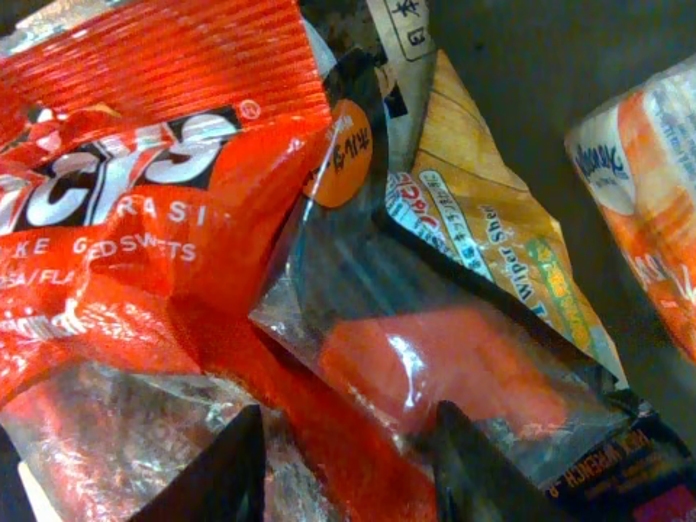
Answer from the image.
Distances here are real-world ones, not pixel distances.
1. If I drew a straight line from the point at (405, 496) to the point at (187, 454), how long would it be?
about 4.6 cm
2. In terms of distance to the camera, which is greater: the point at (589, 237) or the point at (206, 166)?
the point at (589, 237)
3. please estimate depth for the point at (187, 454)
about 9.6 cm
